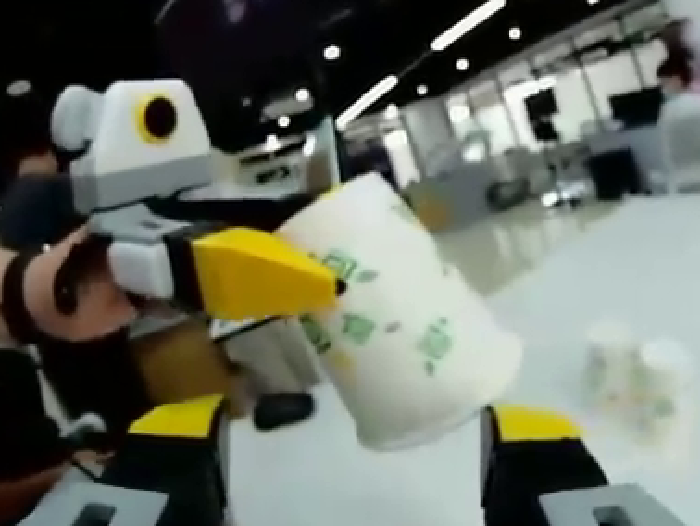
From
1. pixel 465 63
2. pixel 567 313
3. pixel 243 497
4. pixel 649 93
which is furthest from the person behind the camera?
pixel 465 63

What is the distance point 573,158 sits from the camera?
189.29 inches

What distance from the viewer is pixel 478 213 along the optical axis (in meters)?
5.331

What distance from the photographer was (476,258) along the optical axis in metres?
3.881

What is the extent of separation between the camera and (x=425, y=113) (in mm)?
5594

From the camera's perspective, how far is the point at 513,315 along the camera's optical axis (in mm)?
636

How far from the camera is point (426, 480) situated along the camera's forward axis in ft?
1.137

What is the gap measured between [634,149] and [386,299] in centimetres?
456.6

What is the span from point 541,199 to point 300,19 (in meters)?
5.554

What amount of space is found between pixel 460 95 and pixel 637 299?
5625mm

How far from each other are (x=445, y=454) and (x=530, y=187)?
5.802 metres

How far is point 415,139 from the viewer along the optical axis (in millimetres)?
5781

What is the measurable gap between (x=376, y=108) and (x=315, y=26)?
5530 millimetres

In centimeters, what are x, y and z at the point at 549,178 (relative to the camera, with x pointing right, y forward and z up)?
(296.2, 521.0, 120.8)

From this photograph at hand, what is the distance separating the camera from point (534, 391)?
41.8 centimetres

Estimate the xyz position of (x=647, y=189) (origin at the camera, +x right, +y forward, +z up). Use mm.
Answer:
(3168, 3254, 709)

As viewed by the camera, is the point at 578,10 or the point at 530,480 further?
the point at 578,10

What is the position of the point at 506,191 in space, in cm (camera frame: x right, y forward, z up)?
(229.3, 536.4, 101.6)

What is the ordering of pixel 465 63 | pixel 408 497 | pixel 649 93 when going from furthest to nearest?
pixel 465 63
pixel 649 93
pixel 408 497

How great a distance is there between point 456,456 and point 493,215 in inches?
212.69

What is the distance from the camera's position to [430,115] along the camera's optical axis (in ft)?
18.283

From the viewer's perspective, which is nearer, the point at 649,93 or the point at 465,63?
the point at 649,93
